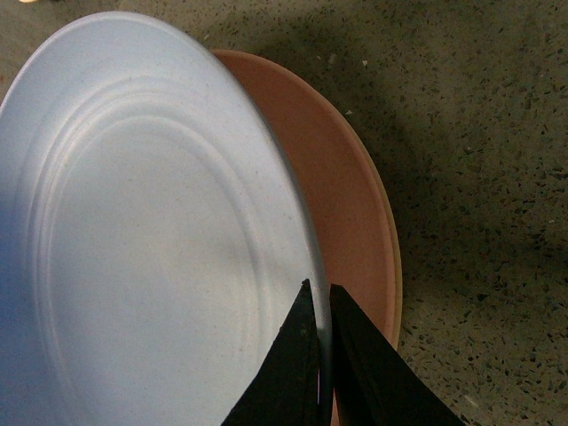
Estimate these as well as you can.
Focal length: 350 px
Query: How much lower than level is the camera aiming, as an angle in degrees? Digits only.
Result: 59
